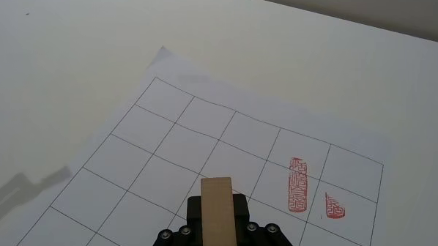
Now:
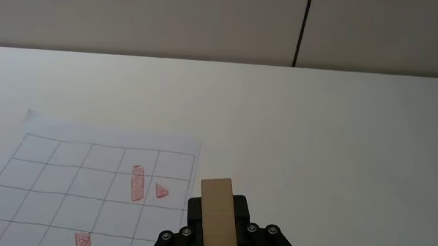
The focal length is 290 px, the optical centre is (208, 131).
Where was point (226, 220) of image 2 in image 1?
moved
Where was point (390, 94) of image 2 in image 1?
out of view
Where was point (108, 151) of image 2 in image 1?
[257, 127]
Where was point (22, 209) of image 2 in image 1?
[141, 177]
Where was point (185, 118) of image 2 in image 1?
[368, 105]
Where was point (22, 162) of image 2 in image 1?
[146, 114]
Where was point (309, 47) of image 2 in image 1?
out of view
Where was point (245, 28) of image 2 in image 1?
out of view
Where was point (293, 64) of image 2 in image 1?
out of view
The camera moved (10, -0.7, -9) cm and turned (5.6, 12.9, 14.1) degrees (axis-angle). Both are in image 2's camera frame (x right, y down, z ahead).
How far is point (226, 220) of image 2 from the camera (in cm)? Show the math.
Match in image 1: it moved, so can't triangulate
Estimated depth ~ 16.3 cm
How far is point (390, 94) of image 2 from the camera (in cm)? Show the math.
Match in image 1: out of view, so can't triangulate
Estimated depth ~ 39.2 cm
